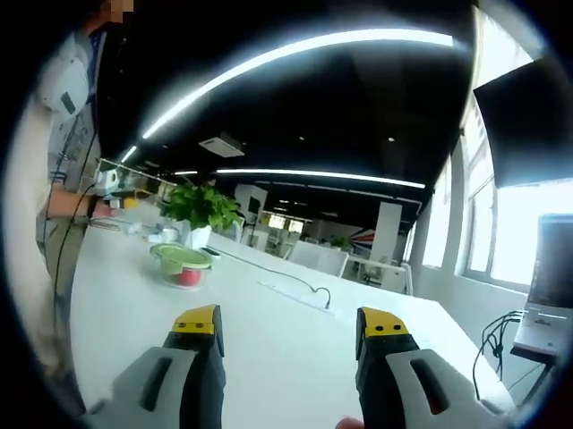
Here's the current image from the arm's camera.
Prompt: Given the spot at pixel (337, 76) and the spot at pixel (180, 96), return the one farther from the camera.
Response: the spot at pixel (180, 96)

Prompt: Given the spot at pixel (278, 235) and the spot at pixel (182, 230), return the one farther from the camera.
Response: the spot at pixel (278, 235)

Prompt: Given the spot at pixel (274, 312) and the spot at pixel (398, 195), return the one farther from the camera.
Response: the spot at pixel (398, 195)

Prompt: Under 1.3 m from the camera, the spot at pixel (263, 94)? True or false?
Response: false

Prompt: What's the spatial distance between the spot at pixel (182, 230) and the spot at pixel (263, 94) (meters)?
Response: 2.34 m

